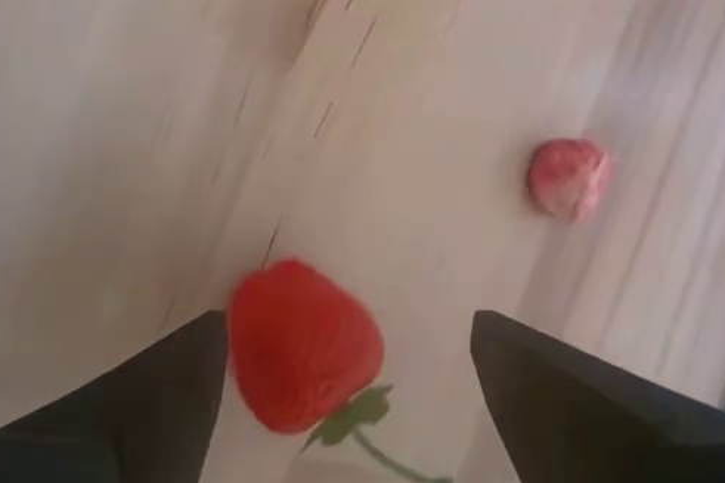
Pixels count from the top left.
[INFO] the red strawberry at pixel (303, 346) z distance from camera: 108 mm
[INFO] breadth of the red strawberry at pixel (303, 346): 34 mm
